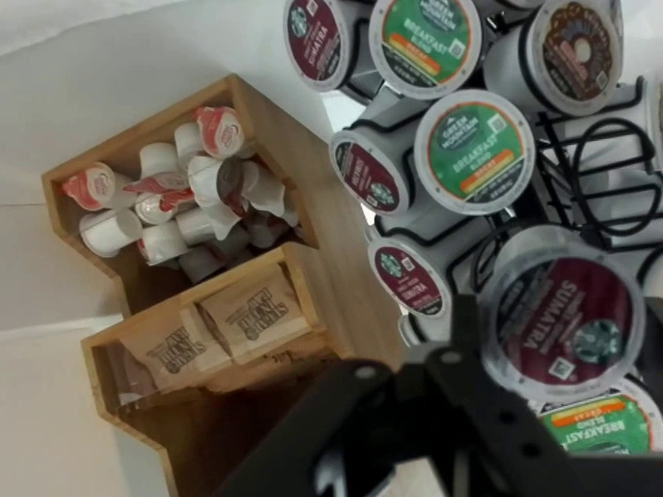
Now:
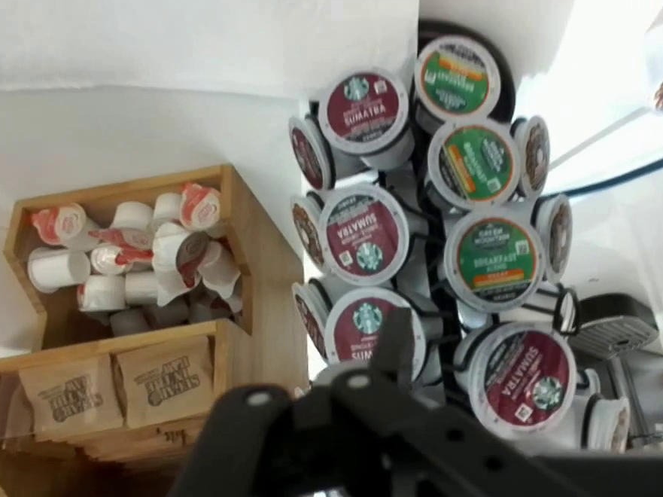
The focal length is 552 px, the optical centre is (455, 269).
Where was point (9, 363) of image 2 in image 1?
[108, 334]
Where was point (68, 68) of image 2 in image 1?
[21, 20]
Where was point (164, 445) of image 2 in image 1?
[275, 366]
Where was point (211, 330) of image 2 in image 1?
[279, 257]
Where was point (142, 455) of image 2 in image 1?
[258, 378]
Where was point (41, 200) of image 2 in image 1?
[65, 168]
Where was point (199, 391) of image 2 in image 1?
[289, 316]
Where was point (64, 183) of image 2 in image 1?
[78, 144]
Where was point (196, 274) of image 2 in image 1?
[242, 200]
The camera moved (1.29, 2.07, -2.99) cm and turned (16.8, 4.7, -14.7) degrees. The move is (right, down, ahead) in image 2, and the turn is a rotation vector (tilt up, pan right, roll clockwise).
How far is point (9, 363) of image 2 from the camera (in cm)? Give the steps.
Same point in image 1: (108, 334)
Lens distortion: small
Corrected for the turn = (108, 334) rotated by (-16.8, -4.7, 14.7) degrees = (-10, 405)
Parallax in y = 405 − 363 = 42 px
Pixels from centre = 405 − 269 = 136 px
Depth = (focal length × move down − pixels from centre × move ahead) ÷ parallax = (552 × 2.07 − 136 × (-2.99)) ÷ 42 = (1142.64 − (-406.64)) ÷ 42 = 1549.28 ÷ 42 = 36.9 cm
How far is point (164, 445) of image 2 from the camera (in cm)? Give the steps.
Same point in image 1: (275, 366)
Lens distortion: small
Corrected for the turn = (275, 366) rotated by (-16.8, -4.7, 14.7) degrees = (161, 488)
Parallax in y = 488 − 445 = 43 px
Pixels from centre = 488 − 269 = 219 px
Depth = (focal length × move down − pixels from centre × move ahead) ÷ parallax = (552 × 2.07 − 219 × (-2.99)) ÷ 43 = (1142.64 − (-654.81)) ÷ 43 = 1797.45 ÷ 43 = 41.8 cm
